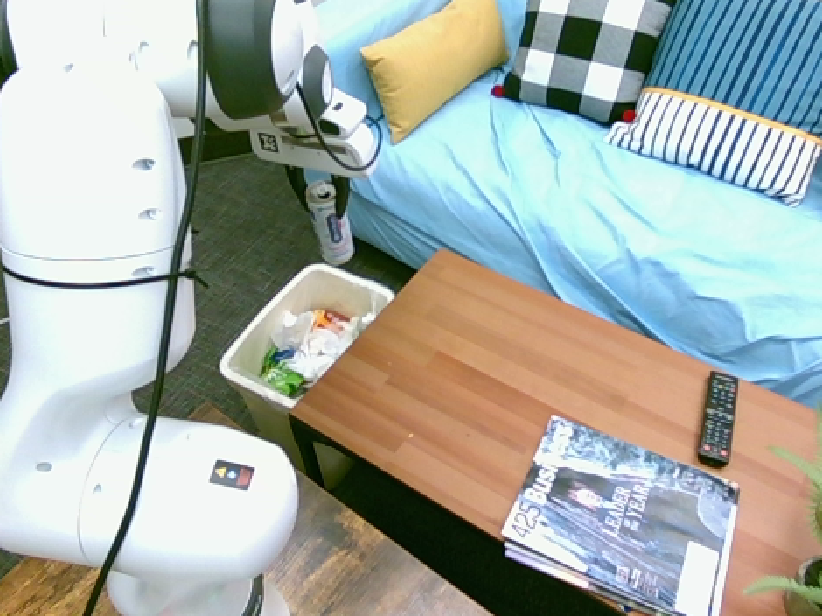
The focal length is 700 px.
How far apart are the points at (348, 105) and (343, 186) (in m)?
0.14
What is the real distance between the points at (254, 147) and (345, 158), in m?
0.16
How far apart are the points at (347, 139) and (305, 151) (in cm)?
9.0
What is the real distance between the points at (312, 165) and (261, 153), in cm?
8.8
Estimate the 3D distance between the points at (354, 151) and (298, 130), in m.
0.08
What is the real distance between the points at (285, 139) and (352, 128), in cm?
12.4
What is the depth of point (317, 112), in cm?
86.1
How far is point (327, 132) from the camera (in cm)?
96.4
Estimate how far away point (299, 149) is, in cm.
103.0
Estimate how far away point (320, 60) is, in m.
0.85
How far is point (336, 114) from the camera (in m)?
0.96
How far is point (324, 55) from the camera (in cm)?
86.7
